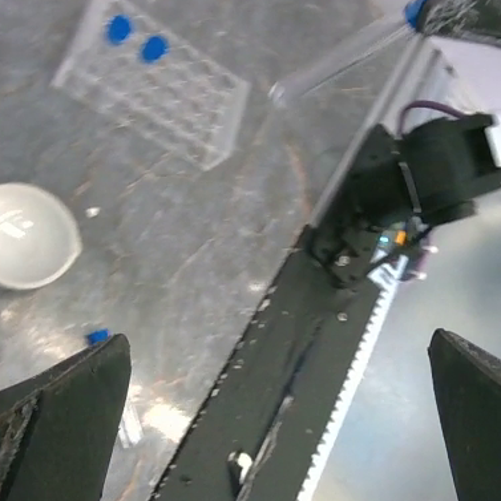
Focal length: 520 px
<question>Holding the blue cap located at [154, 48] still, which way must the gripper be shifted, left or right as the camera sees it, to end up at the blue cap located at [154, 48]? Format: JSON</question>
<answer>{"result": "left"}</answer>
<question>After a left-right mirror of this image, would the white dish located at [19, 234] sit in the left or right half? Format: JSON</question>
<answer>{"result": "right"}</answer>
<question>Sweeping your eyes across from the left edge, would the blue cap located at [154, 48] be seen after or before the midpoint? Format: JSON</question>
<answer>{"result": "before"}</answer>
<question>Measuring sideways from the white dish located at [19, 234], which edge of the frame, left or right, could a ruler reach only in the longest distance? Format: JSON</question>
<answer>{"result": "right"}</answer>
